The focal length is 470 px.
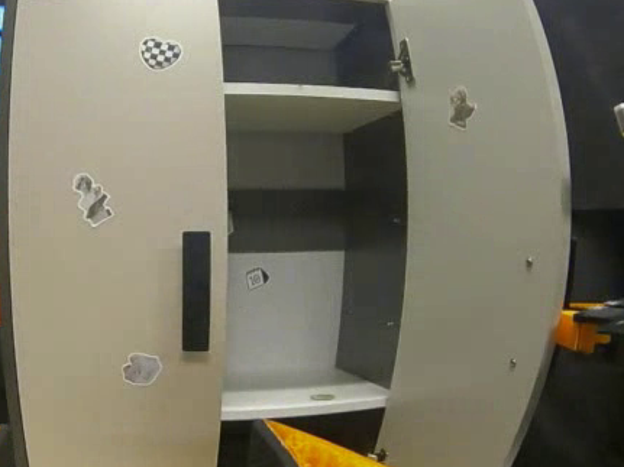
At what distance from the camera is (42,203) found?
1.411 ft

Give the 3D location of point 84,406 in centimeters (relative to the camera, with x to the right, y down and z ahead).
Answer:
(-25.3, 24.0, 46.5)

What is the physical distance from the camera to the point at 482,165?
441 mm

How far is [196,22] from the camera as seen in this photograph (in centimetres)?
48.3

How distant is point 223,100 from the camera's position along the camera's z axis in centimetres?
49.6

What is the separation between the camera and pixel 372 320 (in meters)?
0.710

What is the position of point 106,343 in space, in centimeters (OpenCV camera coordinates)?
(-22.2, 14.3, 46.6)

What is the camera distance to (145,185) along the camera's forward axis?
0.470 m

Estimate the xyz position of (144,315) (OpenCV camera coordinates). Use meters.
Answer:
(-0.181, 0.105, 0.477)

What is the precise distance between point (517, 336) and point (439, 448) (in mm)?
194

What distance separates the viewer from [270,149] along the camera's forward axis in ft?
2.605

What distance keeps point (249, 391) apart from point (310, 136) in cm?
49.4

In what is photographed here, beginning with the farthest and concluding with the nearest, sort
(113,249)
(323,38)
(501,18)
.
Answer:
(323,38) → (113,249) → (501,18)

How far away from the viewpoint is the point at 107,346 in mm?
467

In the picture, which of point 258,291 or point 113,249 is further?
point 258,291

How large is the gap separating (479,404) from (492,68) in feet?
1.178

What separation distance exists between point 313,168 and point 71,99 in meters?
0.466

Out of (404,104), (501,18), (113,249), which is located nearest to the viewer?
(501,18)

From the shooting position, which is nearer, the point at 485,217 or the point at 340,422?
the point at 485,217

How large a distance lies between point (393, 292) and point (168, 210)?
342 millimetres

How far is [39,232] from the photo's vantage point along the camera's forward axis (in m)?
0.431

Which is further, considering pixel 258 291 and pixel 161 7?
pixel 258 291

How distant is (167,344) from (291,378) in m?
0.309
